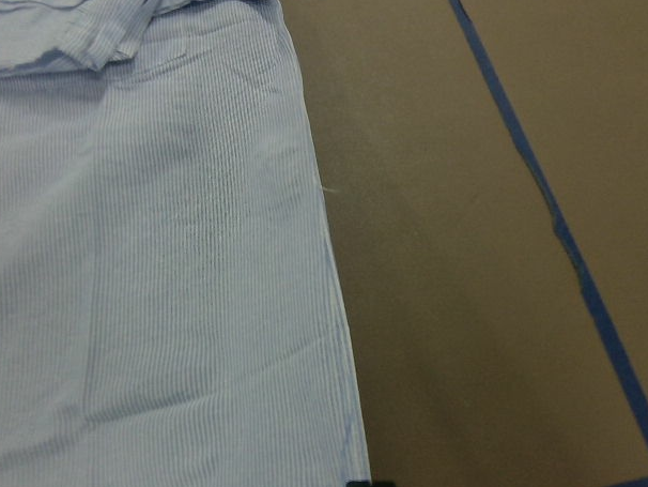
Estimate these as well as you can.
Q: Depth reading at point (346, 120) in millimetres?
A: Approximately 344 mm
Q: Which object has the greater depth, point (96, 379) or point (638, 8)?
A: Point (638, 8)
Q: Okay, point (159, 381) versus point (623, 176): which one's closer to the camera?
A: Point (159, 381)
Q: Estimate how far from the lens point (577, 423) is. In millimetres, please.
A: Approximately 253 mm
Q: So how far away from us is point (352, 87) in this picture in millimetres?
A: Approximately 356 mm
